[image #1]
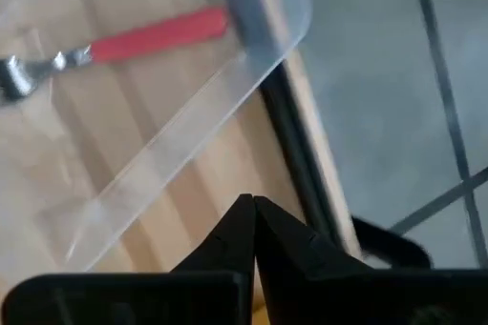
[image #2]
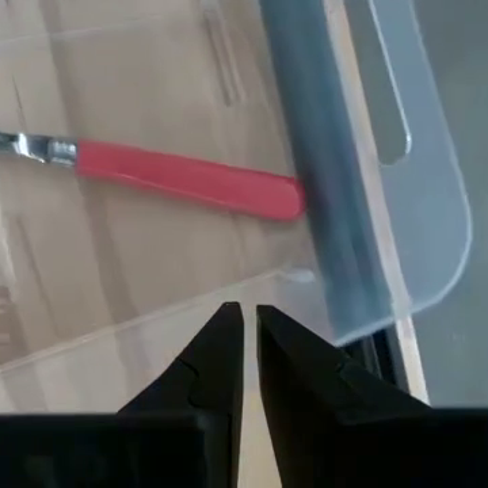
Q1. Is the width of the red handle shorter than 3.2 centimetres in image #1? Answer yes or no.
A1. yes

